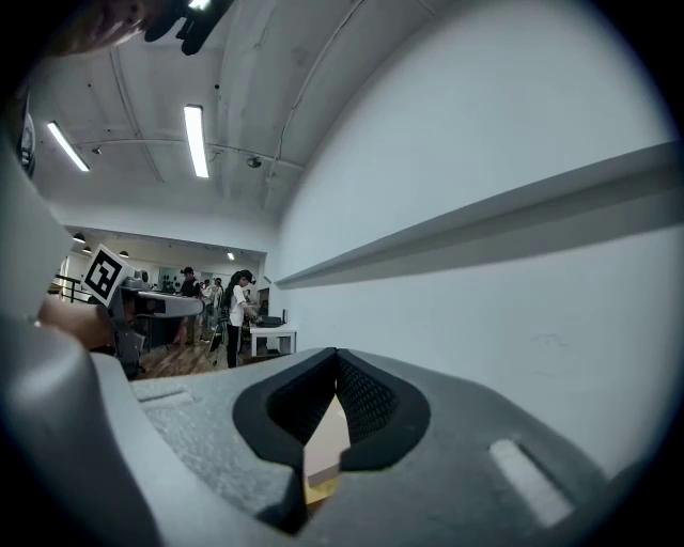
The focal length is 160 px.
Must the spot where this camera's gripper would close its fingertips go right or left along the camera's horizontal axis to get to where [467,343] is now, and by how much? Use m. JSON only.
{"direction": "right", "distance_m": 0.470}

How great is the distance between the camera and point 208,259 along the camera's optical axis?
3.904m

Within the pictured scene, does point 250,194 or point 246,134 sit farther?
point 250,194

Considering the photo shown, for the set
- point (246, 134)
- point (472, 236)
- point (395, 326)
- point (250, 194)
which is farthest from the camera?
point (250, 194)

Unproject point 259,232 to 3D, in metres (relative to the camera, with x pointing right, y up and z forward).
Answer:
(-1.702, 0.806, 3.148)

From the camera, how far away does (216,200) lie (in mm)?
2703

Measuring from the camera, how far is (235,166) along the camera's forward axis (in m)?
2.013

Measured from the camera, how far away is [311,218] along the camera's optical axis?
152.5 cm

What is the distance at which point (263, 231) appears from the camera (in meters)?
3.197

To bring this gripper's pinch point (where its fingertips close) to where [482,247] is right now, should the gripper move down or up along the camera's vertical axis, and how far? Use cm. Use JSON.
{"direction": "up", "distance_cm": 13.7}

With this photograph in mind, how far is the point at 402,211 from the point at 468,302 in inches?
17.05

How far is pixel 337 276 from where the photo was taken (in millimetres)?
1310

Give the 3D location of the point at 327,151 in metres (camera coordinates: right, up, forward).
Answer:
(-0.128, 1.194, 1.401)

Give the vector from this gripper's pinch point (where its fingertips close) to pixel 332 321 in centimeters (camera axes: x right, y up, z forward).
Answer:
(-5.5, -36.4, 120.0)

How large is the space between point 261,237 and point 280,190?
1094mm

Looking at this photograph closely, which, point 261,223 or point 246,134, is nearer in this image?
point 246,134

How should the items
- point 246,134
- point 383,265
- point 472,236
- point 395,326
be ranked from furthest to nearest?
point 246,134 > point 383,265 > point 395,326 > point 472,236

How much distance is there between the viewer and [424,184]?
1.699 feet

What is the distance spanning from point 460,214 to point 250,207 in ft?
12.067

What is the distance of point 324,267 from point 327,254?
0.313 meters

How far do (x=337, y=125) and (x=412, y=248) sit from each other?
1.497 meters

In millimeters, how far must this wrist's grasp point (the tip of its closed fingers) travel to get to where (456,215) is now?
576

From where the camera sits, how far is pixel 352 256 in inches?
40.53

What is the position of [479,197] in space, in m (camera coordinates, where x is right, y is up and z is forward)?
(0.399, 0.212, 0.358)

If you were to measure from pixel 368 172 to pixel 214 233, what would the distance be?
3236 mm

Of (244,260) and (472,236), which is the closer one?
(472,236)

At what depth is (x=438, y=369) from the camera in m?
0.544
